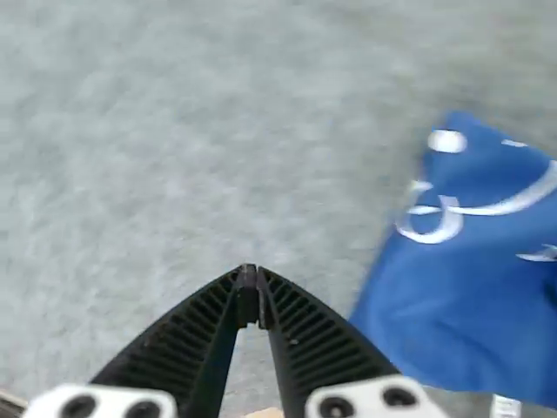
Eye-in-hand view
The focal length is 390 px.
<question>In this picture, how far from the camera is the point at (360,233)?</question>
<answer>about 21.3 cm</answer>
<question>Looking at this photo, what's the depth of the point at (16,317)?</question>
<answer>about 23.6 cm</answer>
<question>Is the point at (248,135) more distant from the camera than 15 cm?</question>
<answer>yes</answer>
<question>Guess how far the point at (265,70) is from the lens.</question>
<answer>about 18.3 cm</answer>
